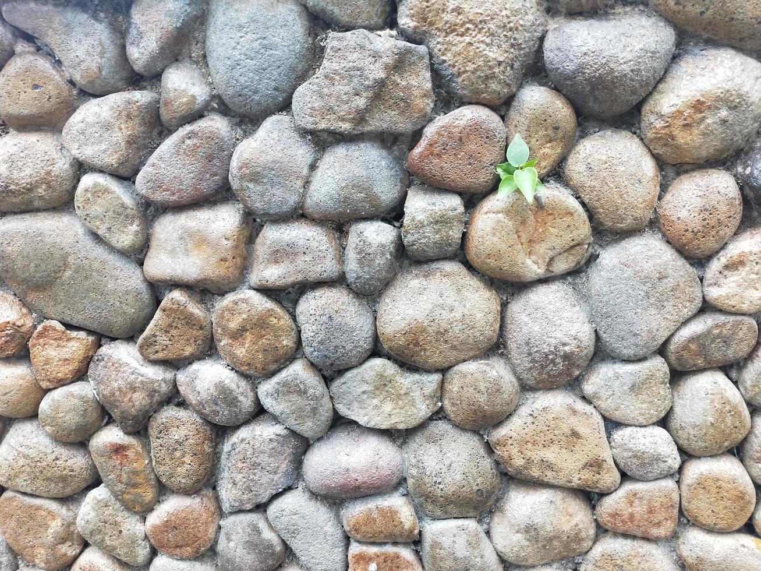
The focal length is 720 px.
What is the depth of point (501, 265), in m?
0.72
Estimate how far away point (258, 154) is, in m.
0.73
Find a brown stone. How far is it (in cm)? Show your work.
Position in the image: (60, 353)
Opposite edges: (32, 365), (99, 335)
Size in the image = √((99 − 32)² + (365 − 335)²) = 73 px
True size ≈ 8.2 cm
Distance = focal length × true size ÷ size in the image = 720 × 8.2 ÷ 73 = 80.9 cm
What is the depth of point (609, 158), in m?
0.71
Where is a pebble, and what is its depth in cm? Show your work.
Position in the image: (366, 86)
Opposite edges: (293, 99), (430, 76)
Size in the image = √((430 − 293)² + (99 − 76)²) = 139 px
True size ≈ 13.7 cm
Distance = focal length × true size ÷ size in the image = 720 × 13.7 ÷ 139 = 71.0 cm
